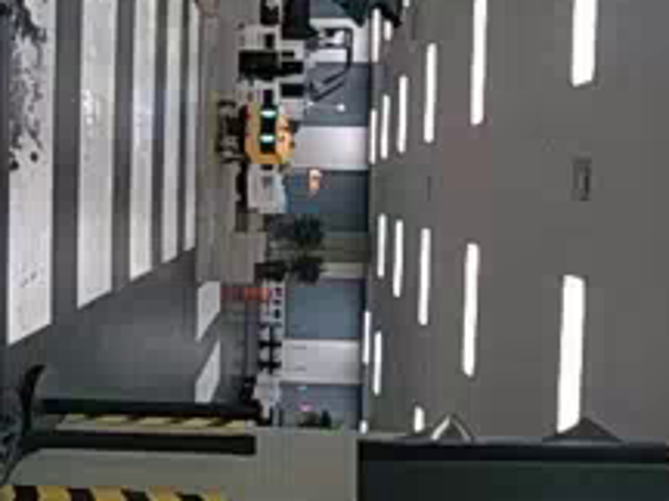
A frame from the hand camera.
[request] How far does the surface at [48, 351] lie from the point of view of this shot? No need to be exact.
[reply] 2.7 metres
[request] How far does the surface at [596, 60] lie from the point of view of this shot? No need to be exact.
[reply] 3.9 metres
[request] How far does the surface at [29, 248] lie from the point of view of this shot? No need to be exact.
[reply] 2.4 metres
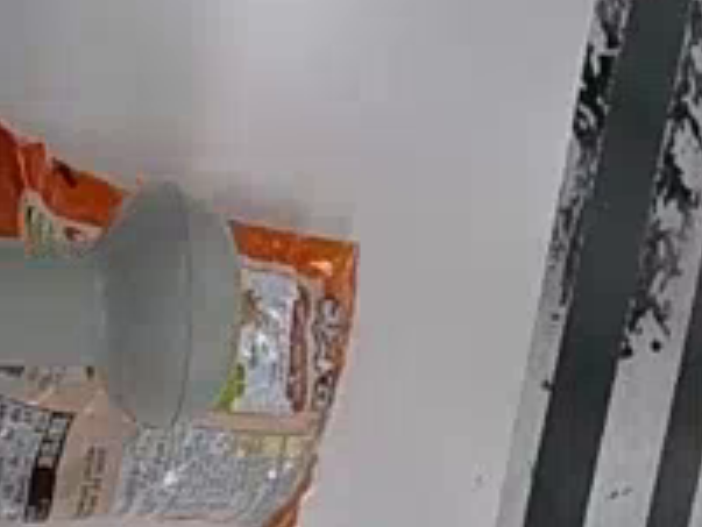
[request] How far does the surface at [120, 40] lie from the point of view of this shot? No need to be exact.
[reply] 0.3 metres
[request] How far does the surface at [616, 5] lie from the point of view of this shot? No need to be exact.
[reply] 2.1 metres
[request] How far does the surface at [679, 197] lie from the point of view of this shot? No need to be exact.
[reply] 2.5 metres
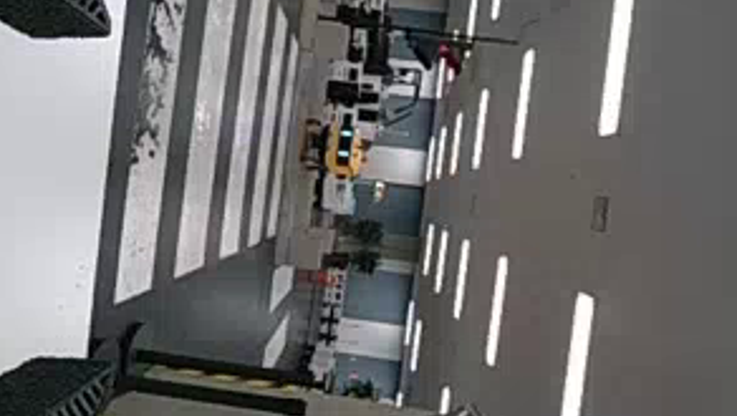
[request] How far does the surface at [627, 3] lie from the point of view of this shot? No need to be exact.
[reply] 4.0 metres
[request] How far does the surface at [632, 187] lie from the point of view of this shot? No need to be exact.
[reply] 3.7 metres
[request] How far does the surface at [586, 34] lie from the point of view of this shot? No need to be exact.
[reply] 4.8 metres
